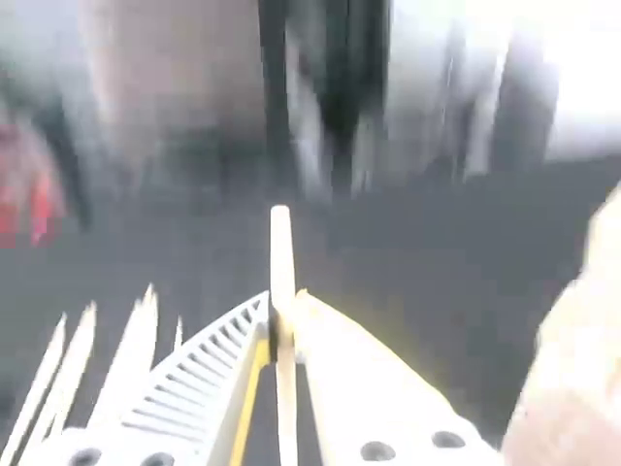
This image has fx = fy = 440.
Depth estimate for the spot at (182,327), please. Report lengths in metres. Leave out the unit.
0.405
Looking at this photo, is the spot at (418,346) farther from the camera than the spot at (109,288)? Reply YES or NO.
NO
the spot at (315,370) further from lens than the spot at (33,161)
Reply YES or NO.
NO
